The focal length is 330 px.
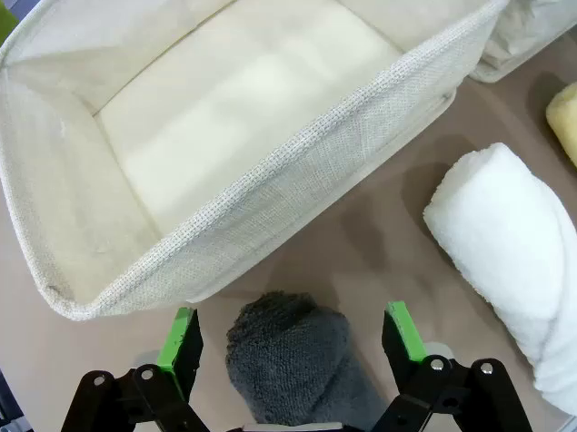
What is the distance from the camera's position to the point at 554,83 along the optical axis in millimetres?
227

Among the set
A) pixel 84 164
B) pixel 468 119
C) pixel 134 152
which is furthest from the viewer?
pixel 134 152

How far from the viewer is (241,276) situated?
9.63 inches

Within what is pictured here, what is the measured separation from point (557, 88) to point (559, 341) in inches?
9.36

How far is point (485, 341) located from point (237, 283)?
0.664 feet

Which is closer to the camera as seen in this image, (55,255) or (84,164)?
(55,255)

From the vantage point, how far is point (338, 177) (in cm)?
17.3

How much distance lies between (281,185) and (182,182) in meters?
0.155

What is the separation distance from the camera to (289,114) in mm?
251

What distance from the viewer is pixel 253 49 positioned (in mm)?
262

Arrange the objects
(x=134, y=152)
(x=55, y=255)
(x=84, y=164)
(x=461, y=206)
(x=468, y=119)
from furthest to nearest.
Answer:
(x=134, y=152) > (x=468, y=119) > (x=84, y=164) > (x=461, y=206) > (x=55, y=255)

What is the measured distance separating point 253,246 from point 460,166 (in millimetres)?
135

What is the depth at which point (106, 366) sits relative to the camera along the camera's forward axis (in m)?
0.251

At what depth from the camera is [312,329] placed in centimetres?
17.3

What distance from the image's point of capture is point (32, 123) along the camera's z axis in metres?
0.174

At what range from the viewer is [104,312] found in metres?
0.117

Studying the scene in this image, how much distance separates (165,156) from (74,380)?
24.6cm

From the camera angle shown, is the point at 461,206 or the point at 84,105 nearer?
the point at 461,206

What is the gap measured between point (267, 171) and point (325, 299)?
0.496 feet

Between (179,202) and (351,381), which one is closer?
(351,381)

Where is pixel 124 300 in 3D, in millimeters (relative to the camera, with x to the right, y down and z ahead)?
(-68, 35, 122)

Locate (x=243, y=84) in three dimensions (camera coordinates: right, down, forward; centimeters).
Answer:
(-3.8, -11.0, 25.9)

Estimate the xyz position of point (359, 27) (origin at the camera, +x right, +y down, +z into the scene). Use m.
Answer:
(0.062, -0.165, 0.251)
